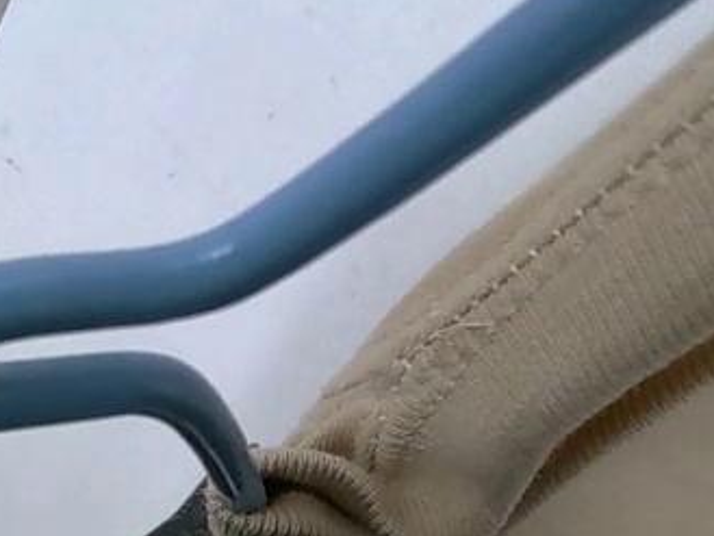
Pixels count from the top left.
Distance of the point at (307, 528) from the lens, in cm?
9.8 cm
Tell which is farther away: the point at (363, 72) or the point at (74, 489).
the point at (74, 489)
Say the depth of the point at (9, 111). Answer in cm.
49.4 cm
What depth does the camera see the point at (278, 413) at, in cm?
36.6 cm
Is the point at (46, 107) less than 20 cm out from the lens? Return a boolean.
false
